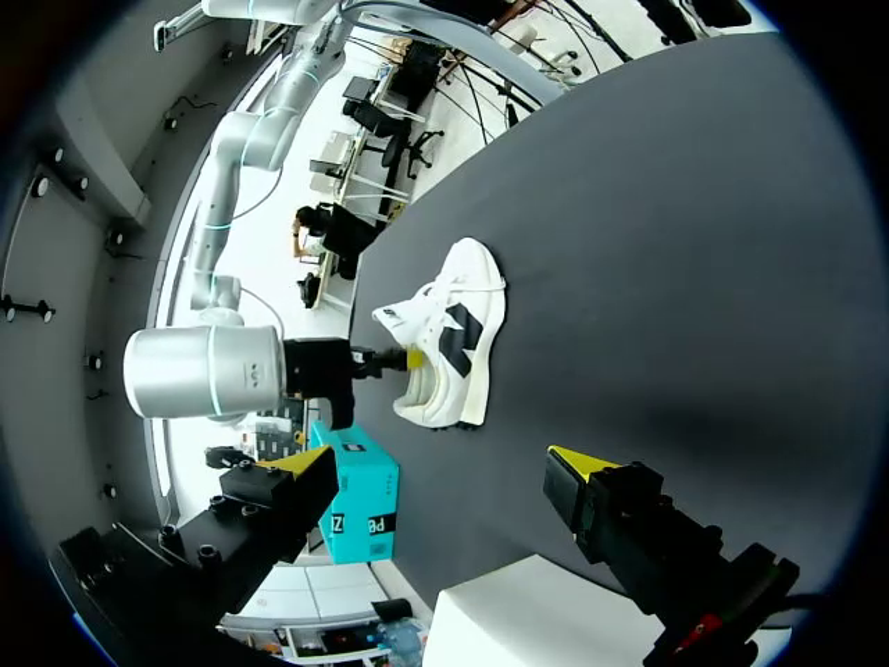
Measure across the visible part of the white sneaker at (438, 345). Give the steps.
Actual size ~ 21.7 cm
Endpoints: (438, 274), (438, 427)
Size in pixels = 427 - 274 = 153 px
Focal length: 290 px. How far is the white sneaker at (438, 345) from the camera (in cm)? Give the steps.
Depth = focal length * actual size / size in pixels = 290 * 21.7 / 153 = 41.1 cm
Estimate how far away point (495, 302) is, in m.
0.398
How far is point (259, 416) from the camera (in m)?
2.550
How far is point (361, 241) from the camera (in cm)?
255.0
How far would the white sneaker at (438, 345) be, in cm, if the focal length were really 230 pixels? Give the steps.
Depth = focal length * actual size / size in pixels = 230 * 21.7 / 153 = 32.6 cm
